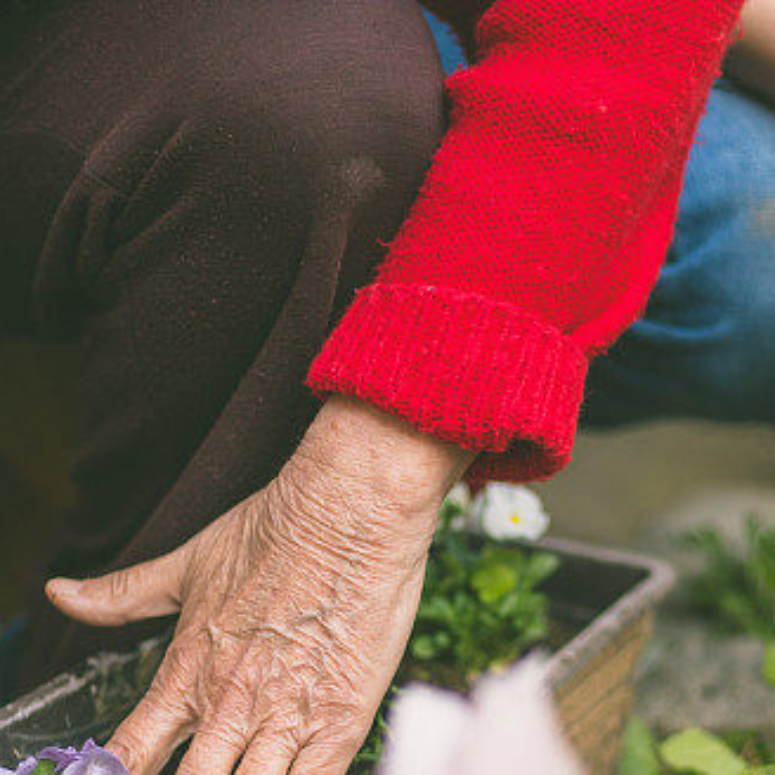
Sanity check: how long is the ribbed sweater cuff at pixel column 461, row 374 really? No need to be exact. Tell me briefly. 10 cm end to end.
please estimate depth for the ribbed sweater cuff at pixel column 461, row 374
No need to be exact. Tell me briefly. Roughly 75 cm.
